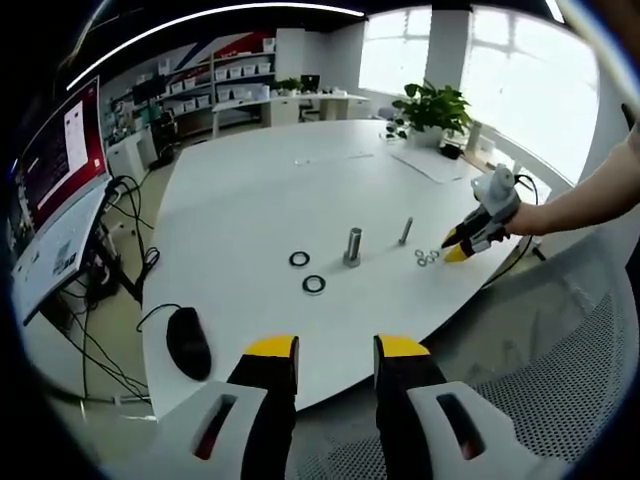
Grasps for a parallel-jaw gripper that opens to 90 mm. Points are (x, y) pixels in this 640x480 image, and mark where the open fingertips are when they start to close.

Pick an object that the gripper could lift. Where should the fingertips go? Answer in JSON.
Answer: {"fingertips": [[341, 243], [364, 245]]}

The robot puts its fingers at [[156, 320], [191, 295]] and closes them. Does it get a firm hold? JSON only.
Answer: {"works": false, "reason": "misses"}

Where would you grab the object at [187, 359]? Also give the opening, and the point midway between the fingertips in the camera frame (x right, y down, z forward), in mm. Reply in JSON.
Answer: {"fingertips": [[168, 351], [209, 332]], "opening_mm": 81, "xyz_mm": [-206, 141, 226]}

